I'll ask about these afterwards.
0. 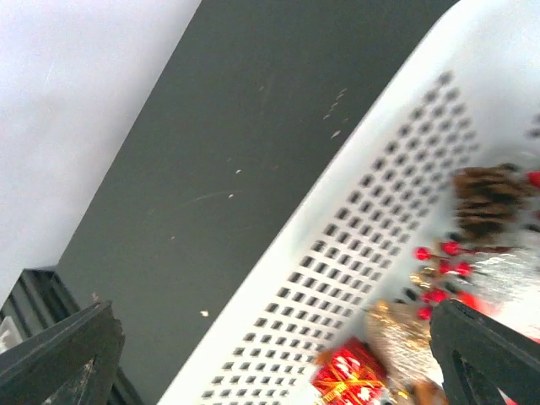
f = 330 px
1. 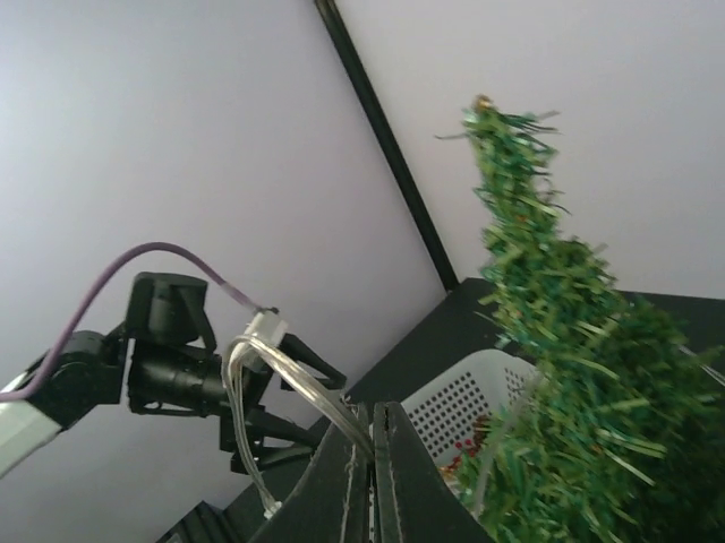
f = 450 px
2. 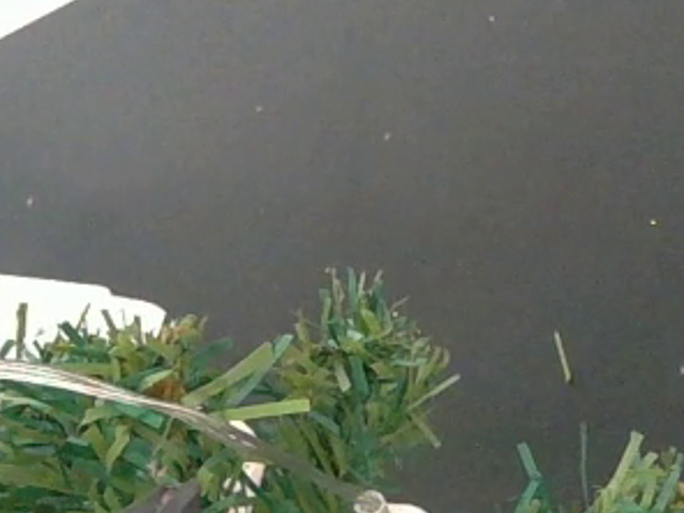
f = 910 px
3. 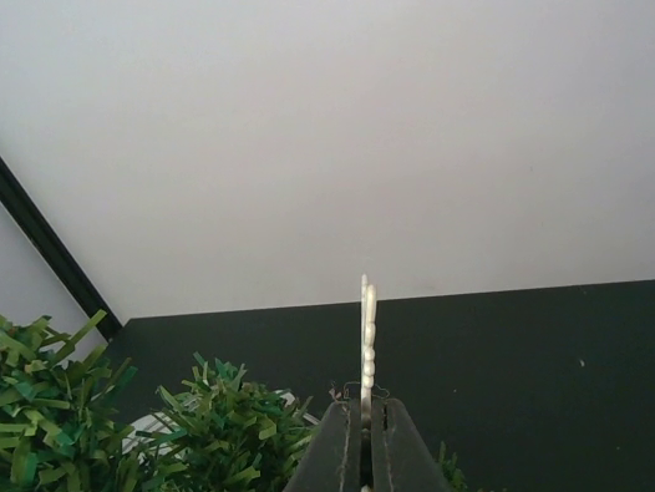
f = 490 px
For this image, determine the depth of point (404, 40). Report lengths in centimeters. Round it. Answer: Approximately 54 cm.
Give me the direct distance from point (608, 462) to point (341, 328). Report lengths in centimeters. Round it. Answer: approx 39 cm
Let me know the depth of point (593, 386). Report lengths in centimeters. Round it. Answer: I'd estimate 52 cm.
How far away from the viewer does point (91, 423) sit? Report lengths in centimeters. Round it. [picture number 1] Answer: 71 cm, roughly.
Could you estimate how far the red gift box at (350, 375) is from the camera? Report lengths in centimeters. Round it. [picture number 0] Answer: It's 19 cm away.
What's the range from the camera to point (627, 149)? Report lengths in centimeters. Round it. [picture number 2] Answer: Point (627, 149) sits about 39 cm away.
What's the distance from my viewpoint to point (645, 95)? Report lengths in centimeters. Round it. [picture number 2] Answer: 39 cm.
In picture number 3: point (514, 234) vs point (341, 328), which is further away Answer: It would be point (341, 328).
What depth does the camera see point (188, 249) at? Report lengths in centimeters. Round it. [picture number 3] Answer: Around 82 cm.
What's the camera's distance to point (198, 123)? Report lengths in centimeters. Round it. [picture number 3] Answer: About 67 cm.
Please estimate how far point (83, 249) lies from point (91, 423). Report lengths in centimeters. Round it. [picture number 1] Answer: About 28 cm apart.
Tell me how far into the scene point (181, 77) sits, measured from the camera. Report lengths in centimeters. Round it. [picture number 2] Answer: Its depth is about 62 cm.
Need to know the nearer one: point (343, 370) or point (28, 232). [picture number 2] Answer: Closer: point (343, 370)
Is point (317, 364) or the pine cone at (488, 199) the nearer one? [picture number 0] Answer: The pine cone at (488, 199), it seems.
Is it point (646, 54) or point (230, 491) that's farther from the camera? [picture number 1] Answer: Point (230, 491) is deeper.
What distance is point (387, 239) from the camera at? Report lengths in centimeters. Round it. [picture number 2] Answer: Around 45 cm.
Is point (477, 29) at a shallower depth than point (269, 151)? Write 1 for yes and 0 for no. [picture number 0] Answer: 1
